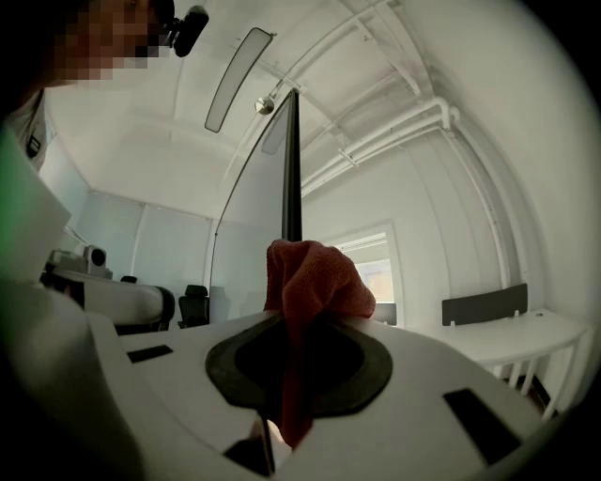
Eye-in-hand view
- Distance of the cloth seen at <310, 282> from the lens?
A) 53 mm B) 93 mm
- B)
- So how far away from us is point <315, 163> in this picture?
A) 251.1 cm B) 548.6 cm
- A)
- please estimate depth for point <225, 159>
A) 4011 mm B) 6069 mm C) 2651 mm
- C)
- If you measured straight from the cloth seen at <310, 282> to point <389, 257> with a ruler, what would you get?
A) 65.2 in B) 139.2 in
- A)
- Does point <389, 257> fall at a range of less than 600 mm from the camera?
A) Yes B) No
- B)
